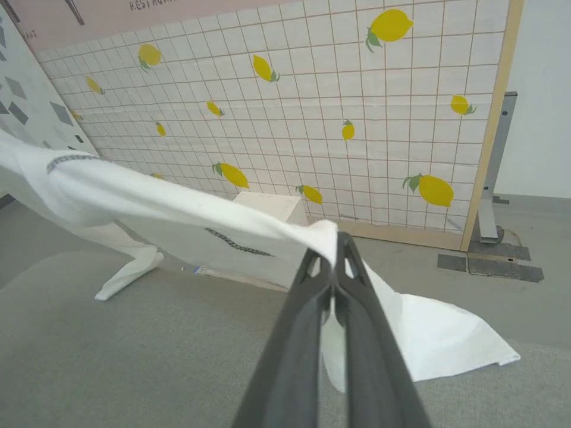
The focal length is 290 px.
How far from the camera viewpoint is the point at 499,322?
58.3cm

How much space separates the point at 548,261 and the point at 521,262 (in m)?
0.065

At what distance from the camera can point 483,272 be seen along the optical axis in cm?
68.1

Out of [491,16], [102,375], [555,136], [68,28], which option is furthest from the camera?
[68,28]

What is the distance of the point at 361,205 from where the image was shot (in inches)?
31.40

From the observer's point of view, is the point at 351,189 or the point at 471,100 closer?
the point at 471,100

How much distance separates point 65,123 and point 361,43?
1.106m

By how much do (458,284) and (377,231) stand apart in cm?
25.4

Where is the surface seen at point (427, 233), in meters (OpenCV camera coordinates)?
(0.386, 0.053, 0.758)

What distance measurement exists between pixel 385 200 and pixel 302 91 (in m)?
0.339

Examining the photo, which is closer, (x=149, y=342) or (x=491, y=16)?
(x=149, y=342)

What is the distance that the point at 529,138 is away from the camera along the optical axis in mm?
655

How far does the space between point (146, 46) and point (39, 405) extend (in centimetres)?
75.7

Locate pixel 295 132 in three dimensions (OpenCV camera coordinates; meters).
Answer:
(0.027, -0.204, 0.735)

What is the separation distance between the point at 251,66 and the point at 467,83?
0.452 metres

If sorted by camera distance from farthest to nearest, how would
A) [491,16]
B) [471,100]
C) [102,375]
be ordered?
[471,100] → [491,16] → [102,375]

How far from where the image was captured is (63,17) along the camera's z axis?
80.6cm

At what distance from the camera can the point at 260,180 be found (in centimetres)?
91.0

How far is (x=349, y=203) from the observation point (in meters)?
0.812

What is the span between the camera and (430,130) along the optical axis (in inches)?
22.74

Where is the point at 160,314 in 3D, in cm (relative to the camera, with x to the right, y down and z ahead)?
(-15.4, 12.5, 38.5)

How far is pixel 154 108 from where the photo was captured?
89.7 centimetres

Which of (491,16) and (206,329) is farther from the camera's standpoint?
(491,16)
